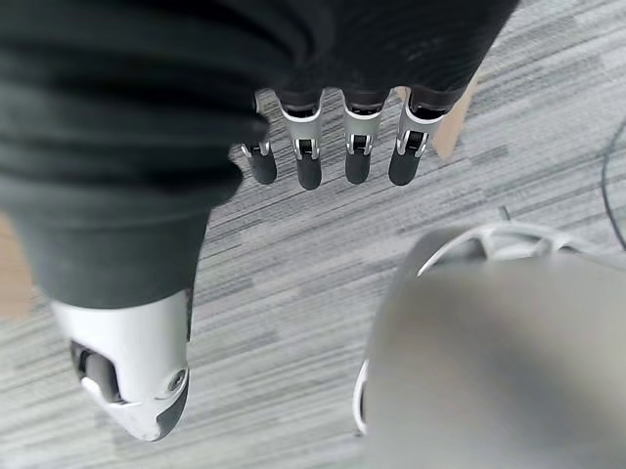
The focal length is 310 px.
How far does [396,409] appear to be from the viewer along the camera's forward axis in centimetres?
16.4

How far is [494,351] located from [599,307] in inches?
2.59

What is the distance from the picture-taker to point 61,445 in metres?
0.756

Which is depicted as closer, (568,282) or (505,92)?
(568,282)

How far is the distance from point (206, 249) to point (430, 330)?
2.006 feet

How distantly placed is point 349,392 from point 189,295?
60.2cm

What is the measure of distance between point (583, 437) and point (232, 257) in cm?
63.4

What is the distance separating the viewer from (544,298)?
0.598ft

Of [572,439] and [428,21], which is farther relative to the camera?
[572,439]

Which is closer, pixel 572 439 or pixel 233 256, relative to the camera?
pixel 572 439

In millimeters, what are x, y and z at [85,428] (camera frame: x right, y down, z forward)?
(-507, 432, 743)

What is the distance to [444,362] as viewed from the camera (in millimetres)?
171

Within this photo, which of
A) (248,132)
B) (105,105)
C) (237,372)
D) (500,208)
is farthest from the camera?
(237,372)

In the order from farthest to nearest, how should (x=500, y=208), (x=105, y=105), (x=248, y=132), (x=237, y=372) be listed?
(x=237, y=372)
(x=500, y=208)
(x=248, y=132)
(x=105, y=105)

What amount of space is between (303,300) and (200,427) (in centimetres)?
35.6

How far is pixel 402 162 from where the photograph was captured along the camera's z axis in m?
0.164

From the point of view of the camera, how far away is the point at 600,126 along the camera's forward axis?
1.801ft

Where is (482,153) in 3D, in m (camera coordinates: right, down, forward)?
(0.357, -0.183, 0.594)

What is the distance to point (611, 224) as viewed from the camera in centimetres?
52.4

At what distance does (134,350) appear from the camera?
6.9 cm

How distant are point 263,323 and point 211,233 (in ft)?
0.801

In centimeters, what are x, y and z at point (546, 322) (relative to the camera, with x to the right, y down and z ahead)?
(13.8, 4.1, 17.1)

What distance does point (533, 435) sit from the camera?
0.141m
